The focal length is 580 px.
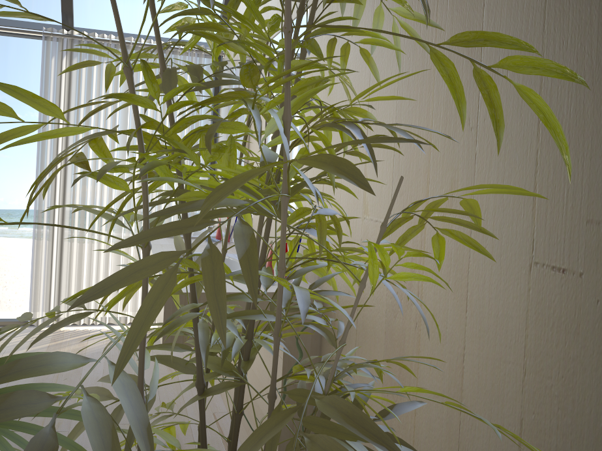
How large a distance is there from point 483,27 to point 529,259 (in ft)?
1.54

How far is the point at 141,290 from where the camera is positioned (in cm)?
429

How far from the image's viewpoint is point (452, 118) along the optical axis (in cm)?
123

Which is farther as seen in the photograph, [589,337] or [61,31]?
[61,31]

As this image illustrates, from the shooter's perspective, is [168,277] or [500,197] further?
[500,197]

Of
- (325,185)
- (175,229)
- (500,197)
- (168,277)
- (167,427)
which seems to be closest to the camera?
(168,277)

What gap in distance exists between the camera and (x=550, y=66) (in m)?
0.46

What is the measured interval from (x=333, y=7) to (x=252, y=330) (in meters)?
1.48

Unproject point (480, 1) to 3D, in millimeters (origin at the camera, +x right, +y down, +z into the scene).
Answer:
(361, -450, 1138)

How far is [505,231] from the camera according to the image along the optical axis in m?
1.06

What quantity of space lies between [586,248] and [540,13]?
0.41 m

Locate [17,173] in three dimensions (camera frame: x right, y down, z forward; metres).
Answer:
(-6.59, -1.20, 13.29)

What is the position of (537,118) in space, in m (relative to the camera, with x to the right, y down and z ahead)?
(0.40, -0.18, 0.98)

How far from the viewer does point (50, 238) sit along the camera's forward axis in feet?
13.2

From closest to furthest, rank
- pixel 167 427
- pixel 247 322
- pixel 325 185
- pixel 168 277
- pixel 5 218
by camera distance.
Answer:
pixel 168 277 < pixel 247 322 < pixel 167 427 < pixel 325 185 < pixel 5 218

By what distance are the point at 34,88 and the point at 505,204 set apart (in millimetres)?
14203

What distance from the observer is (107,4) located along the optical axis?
13494 millimetres

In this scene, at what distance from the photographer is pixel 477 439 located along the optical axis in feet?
3.73

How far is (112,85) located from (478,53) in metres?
3.45

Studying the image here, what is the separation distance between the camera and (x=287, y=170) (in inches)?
21.0

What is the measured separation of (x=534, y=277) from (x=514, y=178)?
0.58 ft

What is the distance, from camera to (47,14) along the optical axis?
13.2m

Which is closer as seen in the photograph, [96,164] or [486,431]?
[486,431]
